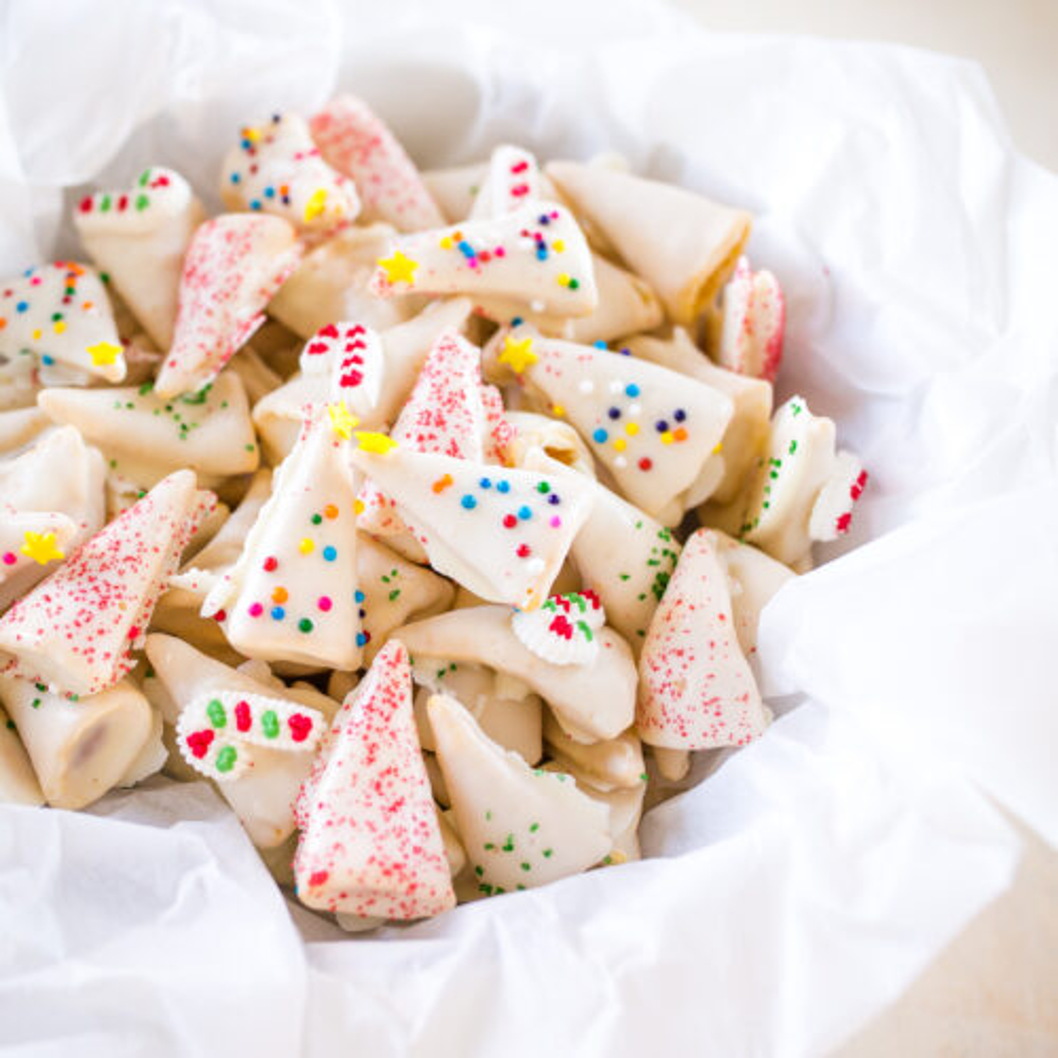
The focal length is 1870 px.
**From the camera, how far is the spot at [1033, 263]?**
approximately 31.2 cm

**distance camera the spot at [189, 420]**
approximately 30.8 cm

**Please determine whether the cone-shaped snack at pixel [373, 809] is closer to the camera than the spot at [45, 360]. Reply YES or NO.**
YES

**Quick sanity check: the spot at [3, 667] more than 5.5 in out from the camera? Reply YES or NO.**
YES

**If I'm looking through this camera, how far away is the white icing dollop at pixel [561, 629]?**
approximately 27.6 cm

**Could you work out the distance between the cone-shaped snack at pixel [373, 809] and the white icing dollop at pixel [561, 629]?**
approximately 3.9 cm

